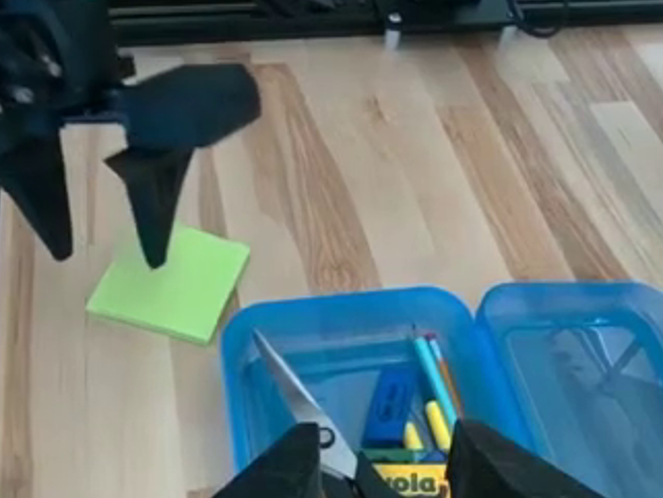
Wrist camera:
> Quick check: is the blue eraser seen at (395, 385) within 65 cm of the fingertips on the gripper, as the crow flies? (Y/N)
Y
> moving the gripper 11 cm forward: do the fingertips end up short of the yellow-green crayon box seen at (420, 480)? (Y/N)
Y
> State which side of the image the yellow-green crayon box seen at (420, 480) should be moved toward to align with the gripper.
left
